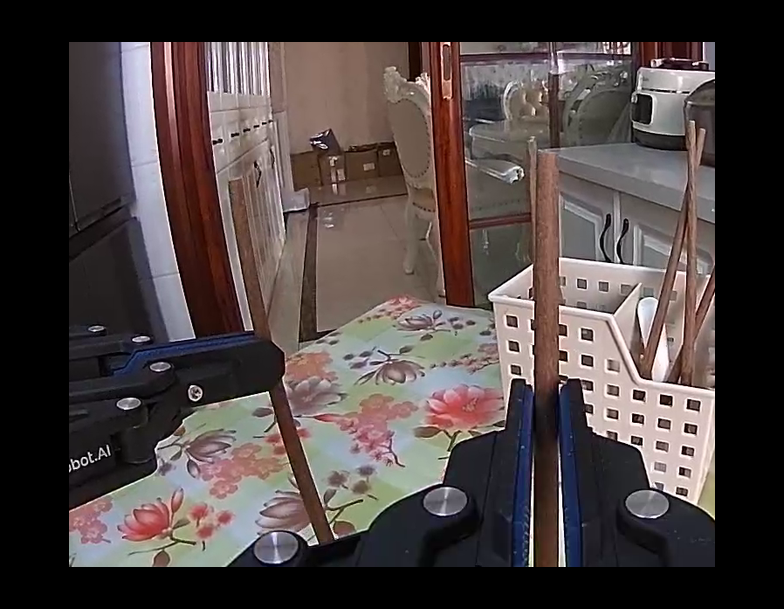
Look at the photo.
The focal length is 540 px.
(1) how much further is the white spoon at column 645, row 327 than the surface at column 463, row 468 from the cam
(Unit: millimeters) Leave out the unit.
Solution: 235
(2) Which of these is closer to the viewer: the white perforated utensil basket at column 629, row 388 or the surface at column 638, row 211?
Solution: white perforated utensil basket at column 629, row 388
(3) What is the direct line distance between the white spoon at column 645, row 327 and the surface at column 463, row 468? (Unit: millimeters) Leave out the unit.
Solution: 282
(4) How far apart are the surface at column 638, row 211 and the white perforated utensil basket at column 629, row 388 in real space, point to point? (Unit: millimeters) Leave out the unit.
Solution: 811
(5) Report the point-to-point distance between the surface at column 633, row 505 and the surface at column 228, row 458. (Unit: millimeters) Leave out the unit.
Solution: 445
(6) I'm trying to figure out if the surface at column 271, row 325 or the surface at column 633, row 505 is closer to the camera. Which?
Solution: surface at column 633, row 505
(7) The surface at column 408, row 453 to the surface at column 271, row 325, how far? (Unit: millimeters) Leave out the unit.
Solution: 2258
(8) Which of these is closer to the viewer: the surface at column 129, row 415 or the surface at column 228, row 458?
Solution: surface at column 129, row 415
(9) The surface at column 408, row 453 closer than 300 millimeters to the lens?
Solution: Nope
